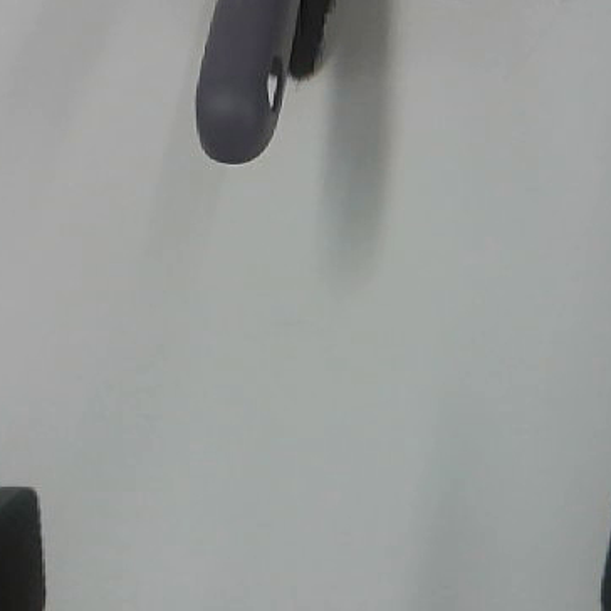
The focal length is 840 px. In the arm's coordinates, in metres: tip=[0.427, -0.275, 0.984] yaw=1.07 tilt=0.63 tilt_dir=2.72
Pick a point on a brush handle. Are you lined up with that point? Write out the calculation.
Brush handle: pixel (247, 51)
Spot straight below the gripper: (343, 553)
Offset right in the picture ≈ -0.031 m
Offset up in the picture ≈ 0.164 m
Picture right, in the arm's axes = (cos(yaw), sin(yaw)) = (cos(1.07), sin(1.07)) = (0.480, 0.877)
Picture up, in the arm's axes = (-sin(yaw), cos(yaw)) = (-0.877, 0.480)
Move = offset right × picture right + offset up × picture up = -0.031 × (0.480, 0.877) + 0.164 × (-0.877, 0.480) = (-0.159, 0.052) m
Goal = tip + move = (0.427, -0.275) + (-0.159, 0.052) = (0.268, -0.223) m
Length of the move = √((-0.159)² + 0.052²) = 0.167 m
Lined up (within 0.02 m)? 0.167 ≥ 0.02, so no
